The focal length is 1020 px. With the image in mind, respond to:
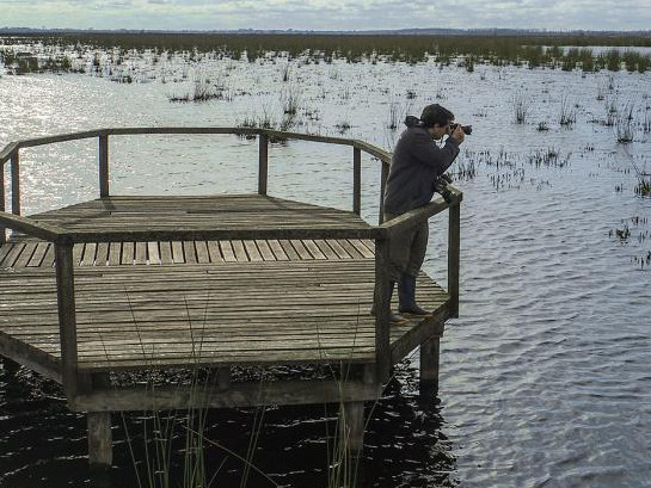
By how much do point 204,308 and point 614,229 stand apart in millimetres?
9863

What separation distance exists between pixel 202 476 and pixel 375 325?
73.8 inches

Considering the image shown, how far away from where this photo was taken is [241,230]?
6.51m

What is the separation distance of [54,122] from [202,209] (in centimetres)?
2051

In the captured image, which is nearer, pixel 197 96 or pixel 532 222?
pixel 532 222

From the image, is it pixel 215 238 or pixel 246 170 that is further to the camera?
pixel 246 170

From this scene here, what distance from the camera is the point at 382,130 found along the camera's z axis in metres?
29.5

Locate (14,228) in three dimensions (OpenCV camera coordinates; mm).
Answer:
(-2192, -110, 7188)

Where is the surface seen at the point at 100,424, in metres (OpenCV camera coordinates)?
(-1.60, 1.29, 7.28)

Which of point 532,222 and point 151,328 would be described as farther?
point 532,222

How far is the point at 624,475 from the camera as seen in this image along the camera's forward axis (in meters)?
7.59

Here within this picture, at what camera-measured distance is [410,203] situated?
836cm

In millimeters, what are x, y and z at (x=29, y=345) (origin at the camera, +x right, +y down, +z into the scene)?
(-2150, 737, 7398)

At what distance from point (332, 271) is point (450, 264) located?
130 centimetres

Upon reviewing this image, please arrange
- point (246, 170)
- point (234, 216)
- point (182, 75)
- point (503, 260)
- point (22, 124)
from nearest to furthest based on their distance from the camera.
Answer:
point (234, 216) → point (503, 260) → point (246, 170) → point (22, 124) → point (182, 75)

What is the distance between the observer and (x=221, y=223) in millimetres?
11454

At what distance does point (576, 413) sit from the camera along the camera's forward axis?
8.79m

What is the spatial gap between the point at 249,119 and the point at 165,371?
2396 centimetres

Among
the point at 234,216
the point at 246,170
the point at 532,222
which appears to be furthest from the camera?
the point at 246,170

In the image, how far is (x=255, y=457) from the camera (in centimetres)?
783

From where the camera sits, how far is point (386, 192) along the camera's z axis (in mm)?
8684

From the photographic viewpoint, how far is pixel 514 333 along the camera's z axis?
35.9ft

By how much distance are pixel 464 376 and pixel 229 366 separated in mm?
3223
